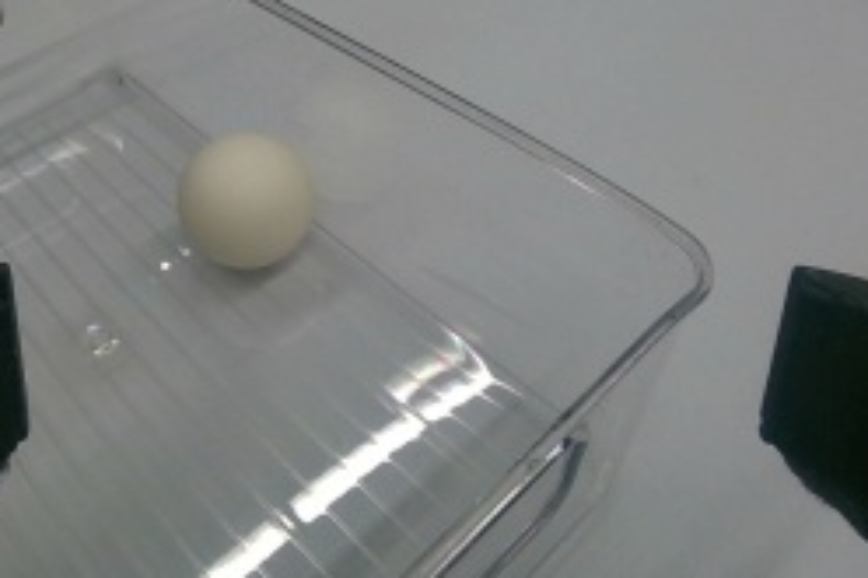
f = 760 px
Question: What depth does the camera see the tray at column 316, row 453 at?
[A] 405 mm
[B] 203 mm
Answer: [B]

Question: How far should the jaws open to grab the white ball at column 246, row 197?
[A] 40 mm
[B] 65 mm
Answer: [A]

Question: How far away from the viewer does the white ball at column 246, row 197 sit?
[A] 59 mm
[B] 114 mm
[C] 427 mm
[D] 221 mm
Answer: [D]

